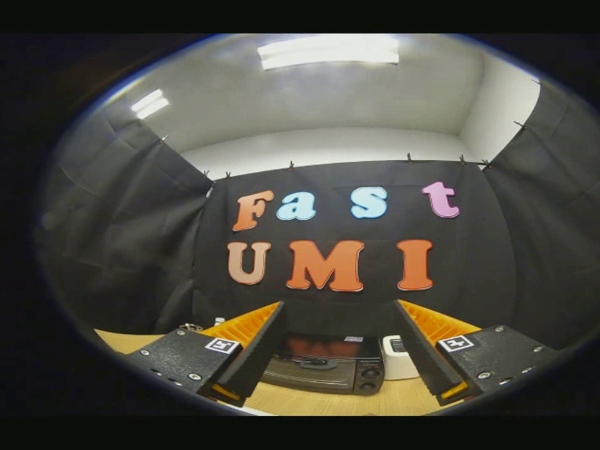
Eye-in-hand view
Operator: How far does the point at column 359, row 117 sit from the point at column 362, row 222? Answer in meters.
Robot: It comes to 1.56 m.
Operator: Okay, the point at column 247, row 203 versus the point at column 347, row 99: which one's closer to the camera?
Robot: The point at column 247, row 203, it seems.
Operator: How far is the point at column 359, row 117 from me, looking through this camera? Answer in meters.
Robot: Roughly 1.81 m from the viewpoint.
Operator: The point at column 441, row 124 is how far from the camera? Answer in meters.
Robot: Roughly 1.62 m.
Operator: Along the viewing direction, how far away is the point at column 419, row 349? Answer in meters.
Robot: It's roughly 0.08 m from the lens.
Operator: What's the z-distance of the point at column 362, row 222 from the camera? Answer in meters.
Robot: 0.98 m or so.
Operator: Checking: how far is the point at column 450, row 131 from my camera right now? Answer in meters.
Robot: Close to 1.67 m.
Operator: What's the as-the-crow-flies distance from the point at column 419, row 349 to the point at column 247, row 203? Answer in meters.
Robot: Straight line: 1.29 m.
